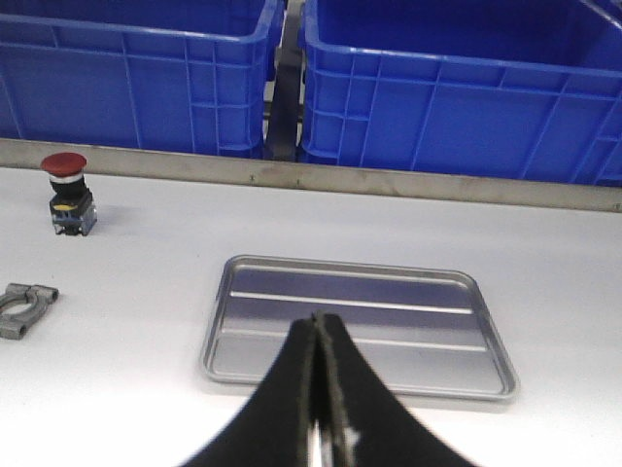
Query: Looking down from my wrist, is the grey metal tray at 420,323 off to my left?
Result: no
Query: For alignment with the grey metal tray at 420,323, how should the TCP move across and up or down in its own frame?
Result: 9.2 cm right and 15.5 cm down
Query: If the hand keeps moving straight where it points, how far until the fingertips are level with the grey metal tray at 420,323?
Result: 25.9 cm
